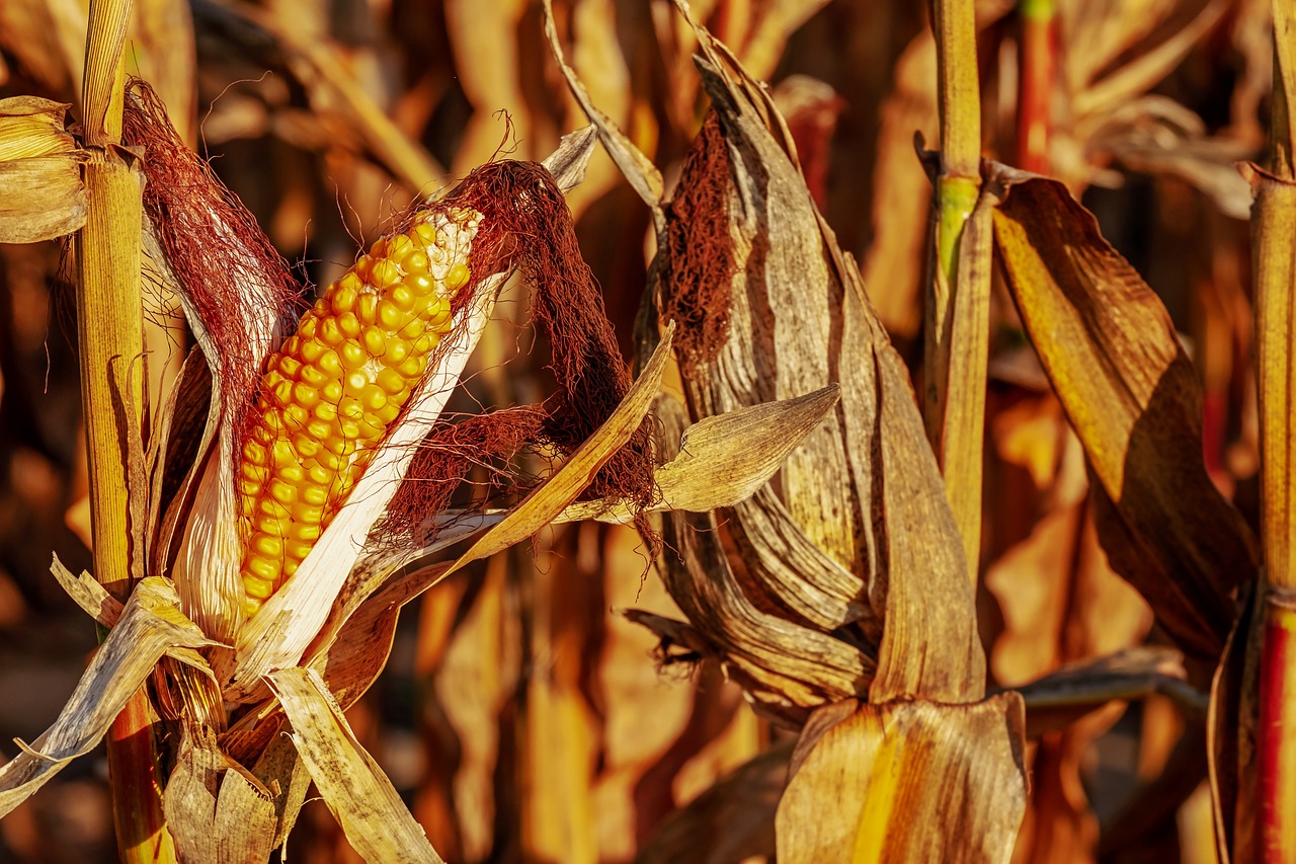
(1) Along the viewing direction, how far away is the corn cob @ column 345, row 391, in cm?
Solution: 62.3cm
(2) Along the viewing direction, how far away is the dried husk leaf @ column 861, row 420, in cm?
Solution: 74.3cm
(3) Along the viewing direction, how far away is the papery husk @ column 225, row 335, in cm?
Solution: 63.8cm
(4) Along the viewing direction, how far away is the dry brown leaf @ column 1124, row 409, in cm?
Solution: 80.5cm
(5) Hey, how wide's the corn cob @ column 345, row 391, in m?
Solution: 0.046m
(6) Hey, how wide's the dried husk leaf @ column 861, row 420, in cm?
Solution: 8.3cm
